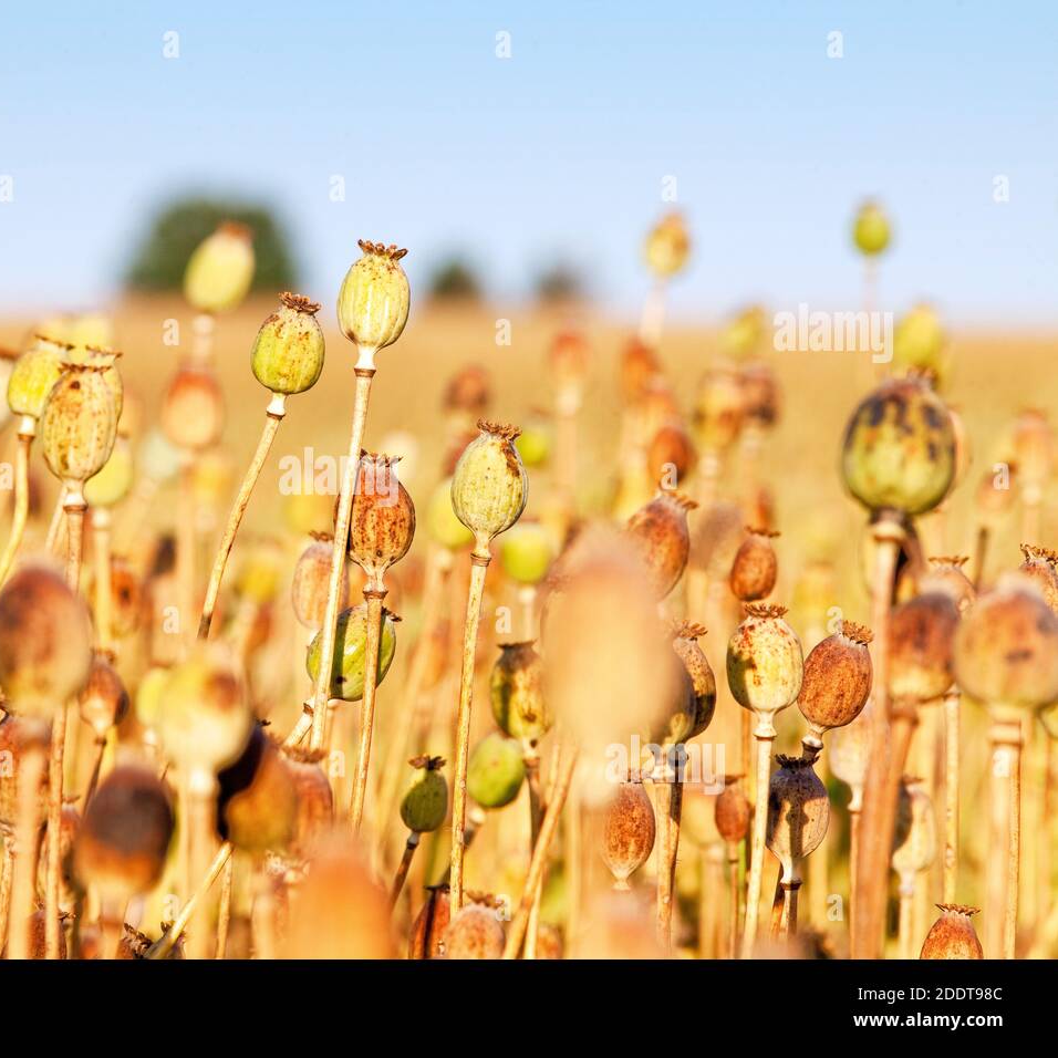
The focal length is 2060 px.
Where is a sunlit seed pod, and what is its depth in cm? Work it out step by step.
Location: (38, 641)
Edge pixels: (35, 563), (41, 716)
Span in the image = sqrt((41 - 35)^2 + (716 - 563)^2) = 153 px
Real span ≈ 4.4 cm
Depth = focal length * real span / span in the image = 2060 * 4.4 / 153 = 59.2 cm
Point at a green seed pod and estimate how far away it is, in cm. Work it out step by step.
Location: (900, 448)
Edge pixels: (893, 510), (909, 377)
Span in the image = sqrt((909 - 893)^2 + (510 - 377)^2) = 134 px
Real span ≈ 3.8 cm
Depth = focal length * real span / span in the image = 2060 * 3.8 / 134 = 58.4 cm
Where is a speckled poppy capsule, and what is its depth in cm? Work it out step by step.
Location: (836, 681)
Edge pixels: (811, 747), (857, 625)
Span in the image = sqrt((857 - 811)^2 + (747 - 625)^2) = 130 px
Real span ≈ 4.8 cm
Depth = focal length * real span / span in the image = 2060 * 4.8 / 130 = 76.1 cm
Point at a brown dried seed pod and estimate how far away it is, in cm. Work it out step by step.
Location: (126, 832)
Edge pixels: (110, 896), (142, 767)
Span in the image = sqrt((142 - 110)^2 + (896 - 767)^2) = 133 px
Real span ≈ 3.9 cm
Depth = focal length * real span / span in the image = 2060 * 3.9 / 133 = 60.4 cm
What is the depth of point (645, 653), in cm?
53.8
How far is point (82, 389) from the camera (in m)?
0.713
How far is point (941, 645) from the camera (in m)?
0.577
